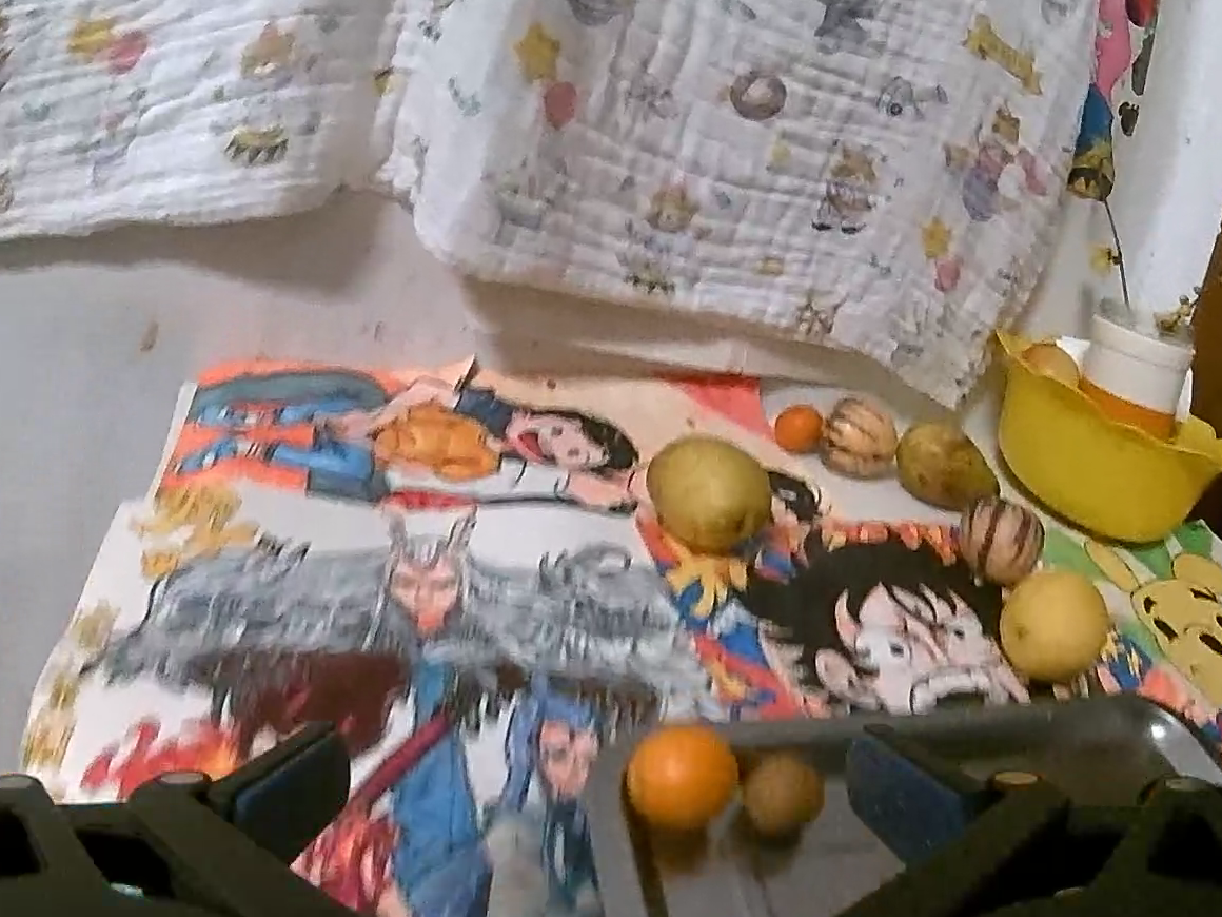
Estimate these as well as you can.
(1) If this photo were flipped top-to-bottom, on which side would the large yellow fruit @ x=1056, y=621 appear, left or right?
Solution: right
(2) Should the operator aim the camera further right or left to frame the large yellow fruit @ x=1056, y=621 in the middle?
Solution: right
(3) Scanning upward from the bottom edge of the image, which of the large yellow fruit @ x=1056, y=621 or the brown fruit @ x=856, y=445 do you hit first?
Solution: the large yellow fruit
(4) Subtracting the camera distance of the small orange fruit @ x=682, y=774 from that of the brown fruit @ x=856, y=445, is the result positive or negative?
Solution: positive
